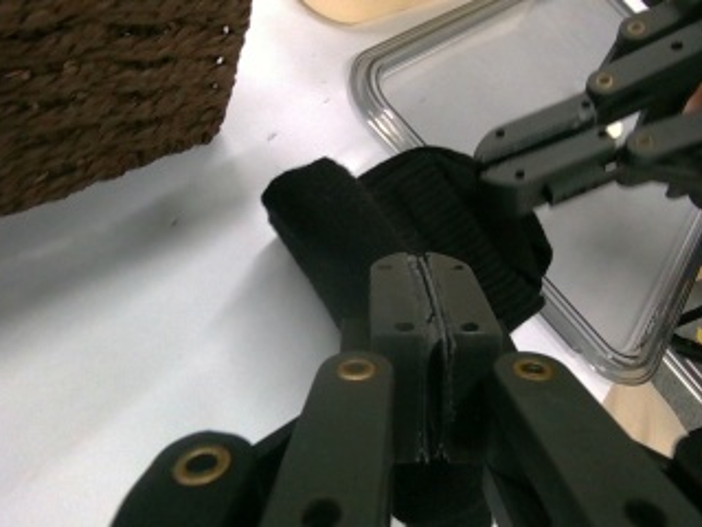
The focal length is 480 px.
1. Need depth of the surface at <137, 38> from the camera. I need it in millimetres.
117 millimetres
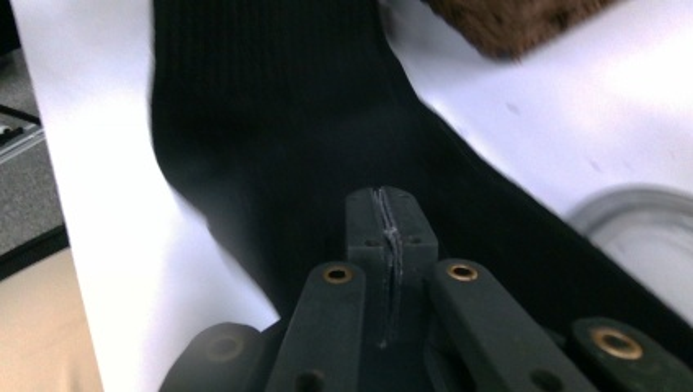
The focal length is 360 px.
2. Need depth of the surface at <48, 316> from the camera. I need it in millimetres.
226 millimetres
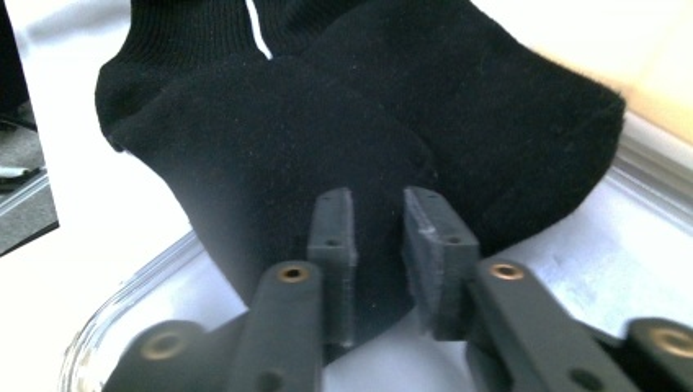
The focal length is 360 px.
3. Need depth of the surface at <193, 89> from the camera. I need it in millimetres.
158 millimetres
